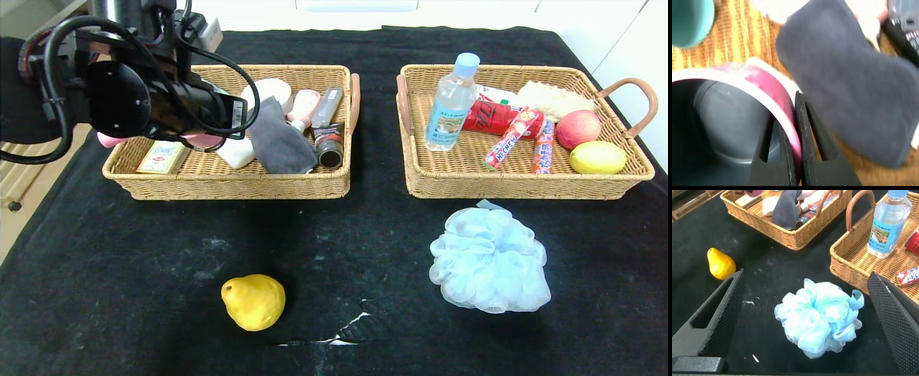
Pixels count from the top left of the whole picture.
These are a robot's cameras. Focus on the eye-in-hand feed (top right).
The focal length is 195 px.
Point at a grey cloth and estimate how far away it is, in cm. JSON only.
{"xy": [853, 78], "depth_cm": 16.8}
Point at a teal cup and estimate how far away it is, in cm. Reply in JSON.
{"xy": [686, 22], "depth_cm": 25.9}
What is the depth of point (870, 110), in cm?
17.8
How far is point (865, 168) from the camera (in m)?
0.21
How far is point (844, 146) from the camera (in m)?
0.22
